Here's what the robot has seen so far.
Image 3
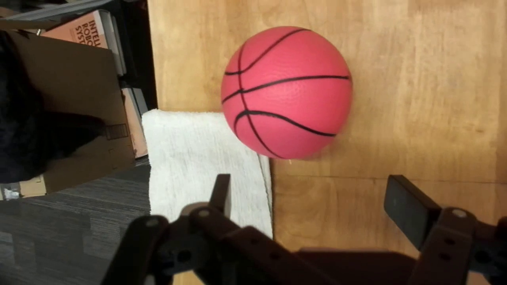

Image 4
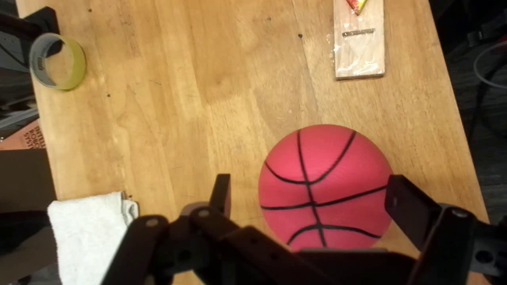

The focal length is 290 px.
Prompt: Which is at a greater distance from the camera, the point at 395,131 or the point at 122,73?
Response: the point at 122,73

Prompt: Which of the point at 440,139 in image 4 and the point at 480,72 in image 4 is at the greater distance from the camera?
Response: the point at 480,72 in image 4

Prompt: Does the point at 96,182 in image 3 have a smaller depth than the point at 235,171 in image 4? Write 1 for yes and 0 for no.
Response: 0

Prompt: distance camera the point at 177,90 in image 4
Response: ~416 mm

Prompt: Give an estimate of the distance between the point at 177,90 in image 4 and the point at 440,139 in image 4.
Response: ~336 mm

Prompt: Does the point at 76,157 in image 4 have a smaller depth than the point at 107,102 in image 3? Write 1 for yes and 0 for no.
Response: 1

